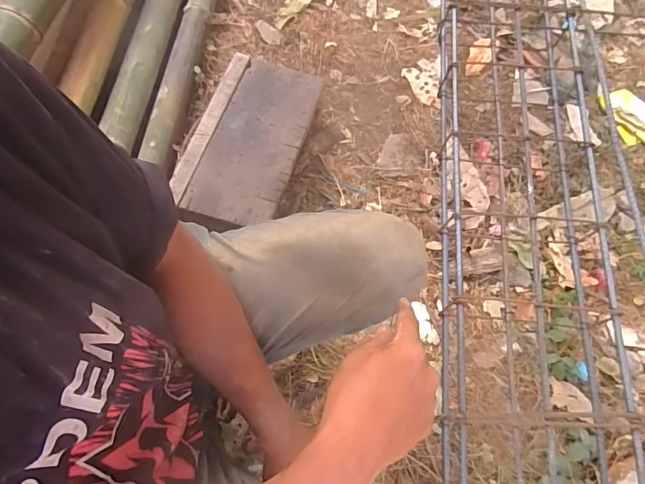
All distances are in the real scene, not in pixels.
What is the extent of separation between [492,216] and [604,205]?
0.24 m

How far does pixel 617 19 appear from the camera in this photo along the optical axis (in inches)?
43.25

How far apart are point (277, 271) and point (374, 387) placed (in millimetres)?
188

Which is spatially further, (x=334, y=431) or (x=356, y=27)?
(x=356, y=27)

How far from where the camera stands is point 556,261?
2.802 feet

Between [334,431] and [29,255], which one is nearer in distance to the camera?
[29,255]

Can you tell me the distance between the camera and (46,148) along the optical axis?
0.795ft

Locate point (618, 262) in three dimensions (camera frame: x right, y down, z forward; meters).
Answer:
(0.586, 0.040, 0.853)

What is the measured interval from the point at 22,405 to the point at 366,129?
0.84 metres

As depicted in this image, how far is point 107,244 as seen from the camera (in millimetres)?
279

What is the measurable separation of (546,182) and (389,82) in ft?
1.34

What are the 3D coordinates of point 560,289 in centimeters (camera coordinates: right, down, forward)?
(45.5, 9.1, 82.6)

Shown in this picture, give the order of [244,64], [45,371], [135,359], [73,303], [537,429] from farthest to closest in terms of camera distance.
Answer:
1. [244,64]
2. [537,429]
3. [135,359]
4. [73,303]
5. [45,371]

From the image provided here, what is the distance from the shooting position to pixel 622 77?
1039 mm

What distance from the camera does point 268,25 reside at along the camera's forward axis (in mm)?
1032

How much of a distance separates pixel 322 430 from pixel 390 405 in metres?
0.06

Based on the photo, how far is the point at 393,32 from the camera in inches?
41.20

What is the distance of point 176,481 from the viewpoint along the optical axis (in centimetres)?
37.1

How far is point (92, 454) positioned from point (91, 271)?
0.13 meters

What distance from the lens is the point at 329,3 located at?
1.07 metres

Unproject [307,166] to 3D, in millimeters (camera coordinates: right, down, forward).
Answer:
(-30, -151, 881)

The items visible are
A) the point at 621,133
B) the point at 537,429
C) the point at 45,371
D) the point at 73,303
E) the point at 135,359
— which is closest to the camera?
the point at 45,371

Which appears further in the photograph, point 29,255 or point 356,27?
point 356,27
